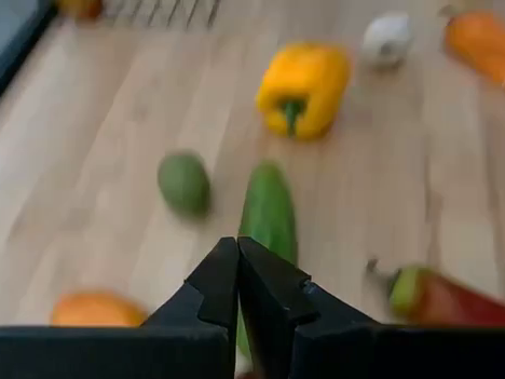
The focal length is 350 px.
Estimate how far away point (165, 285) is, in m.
0.296
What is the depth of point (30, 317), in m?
0.301
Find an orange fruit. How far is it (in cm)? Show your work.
Position in the image: (85, 308)
Edge pixels: (54, 309), (140, 309)
Size in pixels = 140 - 54 = 86 px
Real size ~ 6.1 cm
Distance from the camera = focal length * real size / size in pixels = 350 * 6.1 / 86 = 24.8 cm
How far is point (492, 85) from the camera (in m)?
0.340
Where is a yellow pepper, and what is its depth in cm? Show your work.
Position in the image: (305, 76)
Edge pixels: (286, 134), (317, 44)
Size in pixels = sqrt((317 - 286)**2 + (134 - 44)**2) = 95 px
Real size ~ 8.1 cm
Distance from the camera = focal length * real size / size in pixels = 350 * 8.1 / 95 = 29.8 cm
